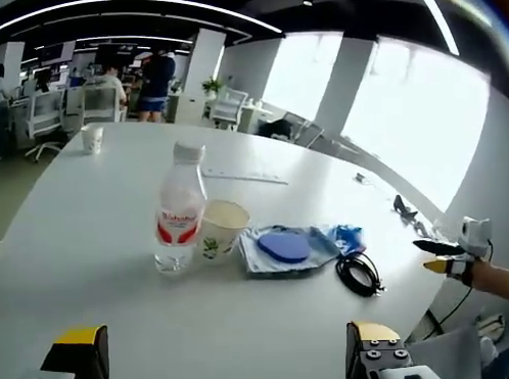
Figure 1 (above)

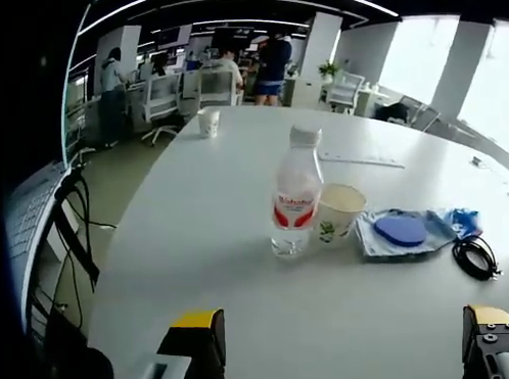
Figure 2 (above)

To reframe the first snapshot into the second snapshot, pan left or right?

left

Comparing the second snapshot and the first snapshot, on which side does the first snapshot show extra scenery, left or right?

right

